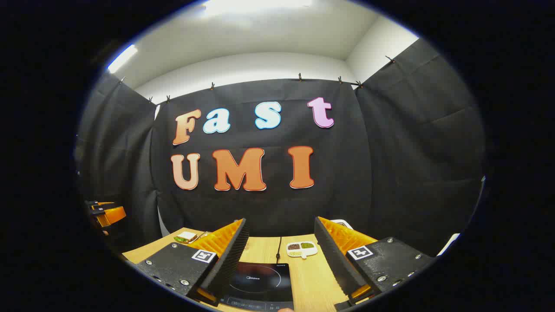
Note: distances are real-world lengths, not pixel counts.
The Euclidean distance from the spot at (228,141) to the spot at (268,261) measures 864 mm.
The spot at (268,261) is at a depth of 485 mm.
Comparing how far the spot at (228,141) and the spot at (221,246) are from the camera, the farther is the spot at (228,141).
